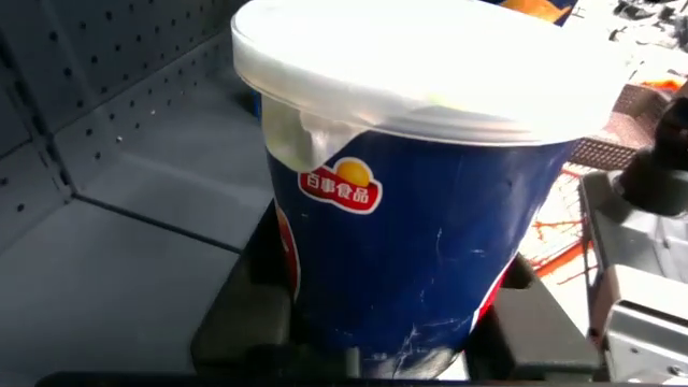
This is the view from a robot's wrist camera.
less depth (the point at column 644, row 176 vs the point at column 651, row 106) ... the point at column 644, row 176
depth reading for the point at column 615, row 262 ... 18.0 in
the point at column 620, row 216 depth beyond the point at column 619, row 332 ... 5.0 in
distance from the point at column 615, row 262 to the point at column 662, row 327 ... 3.9 in
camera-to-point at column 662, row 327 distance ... 14.7 in
